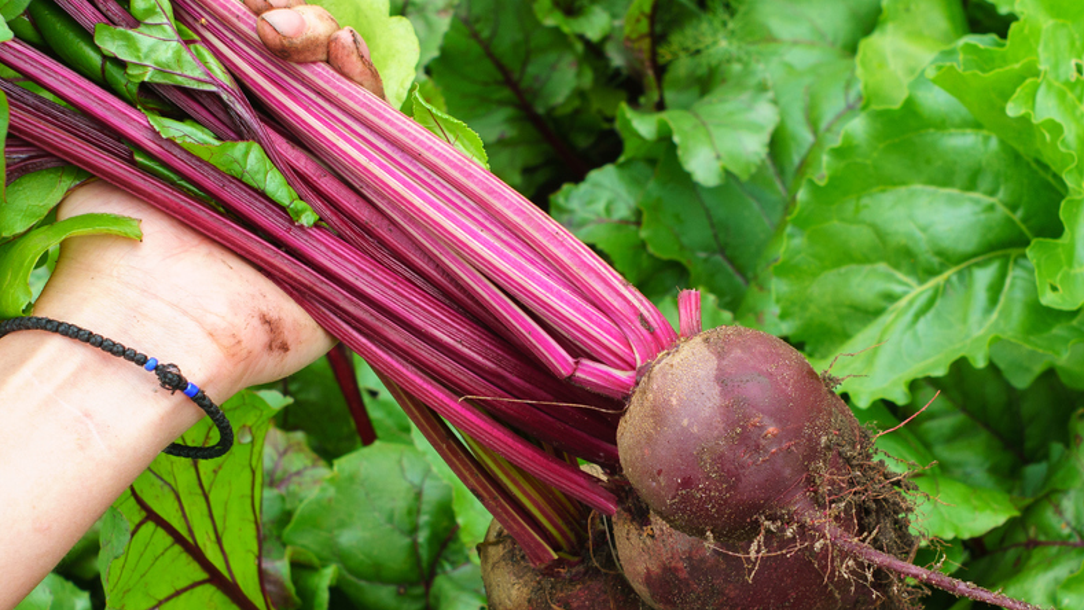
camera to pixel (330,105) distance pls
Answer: 14.1 in
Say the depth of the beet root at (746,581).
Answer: 13.3 in
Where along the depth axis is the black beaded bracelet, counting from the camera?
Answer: 12.1 in
